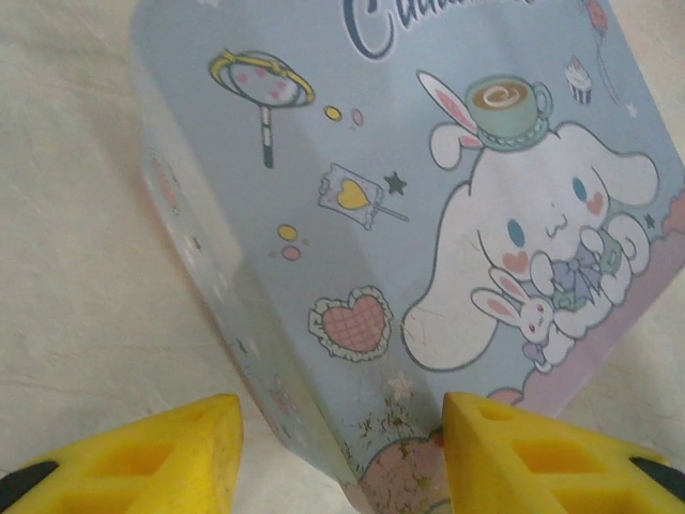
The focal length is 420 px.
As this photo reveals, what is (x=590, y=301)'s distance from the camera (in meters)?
0.12

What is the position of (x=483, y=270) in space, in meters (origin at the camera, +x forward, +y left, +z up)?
(0.108, -0.038, -0.003)

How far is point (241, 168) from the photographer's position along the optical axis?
8.4cm

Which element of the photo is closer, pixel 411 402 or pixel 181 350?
pixel 411 402

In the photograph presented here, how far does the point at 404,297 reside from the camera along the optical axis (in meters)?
0.10

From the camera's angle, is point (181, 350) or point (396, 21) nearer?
point (396, 21)

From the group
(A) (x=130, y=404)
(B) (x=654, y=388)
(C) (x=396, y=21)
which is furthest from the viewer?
(B) (x=654, y=388)

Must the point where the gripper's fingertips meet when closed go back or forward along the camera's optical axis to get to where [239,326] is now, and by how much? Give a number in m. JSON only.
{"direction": "forward", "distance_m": 0.024}

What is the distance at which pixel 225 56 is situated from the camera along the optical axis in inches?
3.33

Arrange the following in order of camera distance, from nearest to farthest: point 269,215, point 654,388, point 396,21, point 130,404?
point 269,215 → point 396,21 → point 130,404 → point 654,388

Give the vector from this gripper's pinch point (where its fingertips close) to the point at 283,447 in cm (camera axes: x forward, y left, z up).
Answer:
(5.6, 2.0, -3.2)

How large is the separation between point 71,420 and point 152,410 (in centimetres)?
2.2

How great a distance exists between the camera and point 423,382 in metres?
0.09

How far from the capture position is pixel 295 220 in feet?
0.28

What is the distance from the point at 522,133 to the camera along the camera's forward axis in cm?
12.2

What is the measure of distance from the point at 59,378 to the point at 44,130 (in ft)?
0.26

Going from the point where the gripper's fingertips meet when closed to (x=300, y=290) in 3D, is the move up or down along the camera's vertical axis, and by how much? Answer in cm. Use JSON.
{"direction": "up", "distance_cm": 2.9}

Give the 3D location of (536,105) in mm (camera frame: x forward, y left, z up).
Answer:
(126, -61, 46)

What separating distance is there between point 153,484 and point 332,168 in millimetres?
66

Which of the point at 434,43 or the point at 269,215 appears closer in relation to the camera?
the point at 269,215

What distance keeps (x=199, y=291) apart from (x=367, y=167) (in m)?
0.08

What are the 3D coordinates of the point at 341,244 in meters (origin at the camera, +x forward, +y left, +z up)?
(0.091, -0.001, 0.003)

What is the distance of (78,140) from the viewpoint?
0.14 m

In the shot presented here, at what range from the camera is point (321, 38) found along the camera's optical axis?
0.311 feet

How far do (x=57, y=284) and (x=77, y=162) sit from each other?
4.1cm

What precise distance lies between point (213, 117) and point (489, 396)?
90 mm

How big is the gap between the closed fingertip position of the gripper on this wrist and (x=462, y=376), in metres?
0.03
